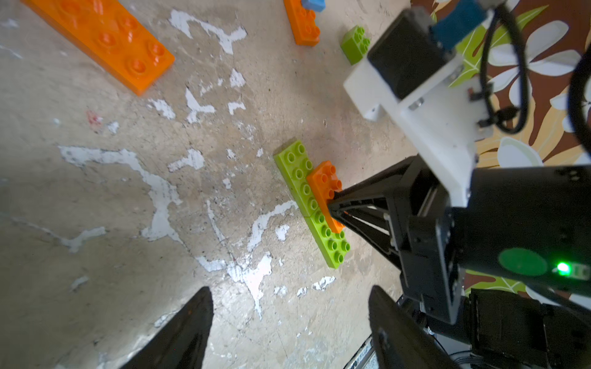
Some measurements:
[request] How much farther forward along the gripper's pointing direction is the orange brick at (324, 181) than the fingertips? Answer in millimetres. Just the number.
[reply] 117
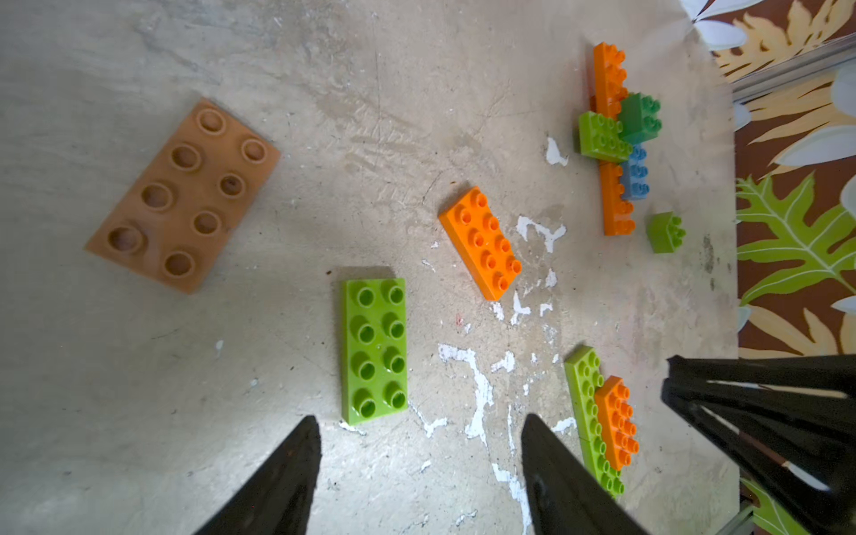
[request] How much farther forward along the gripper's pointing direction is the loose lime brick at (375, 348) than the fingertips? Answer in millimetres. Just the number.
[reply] 51
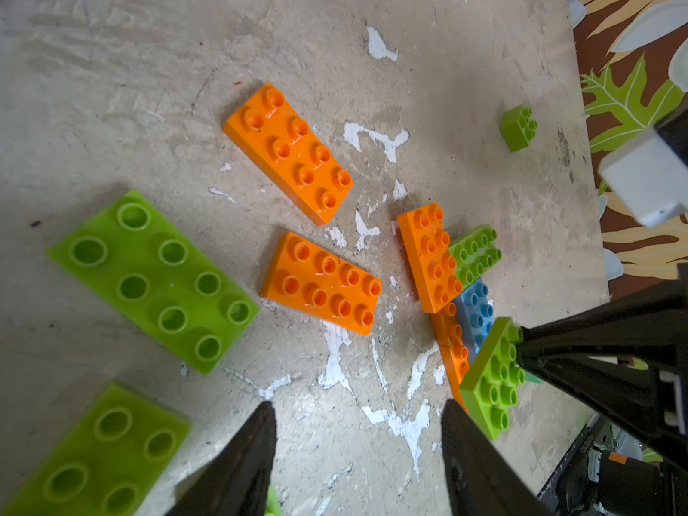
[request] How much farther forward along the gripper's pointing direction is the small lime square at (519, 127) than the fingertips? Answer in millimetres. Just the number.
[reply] 261
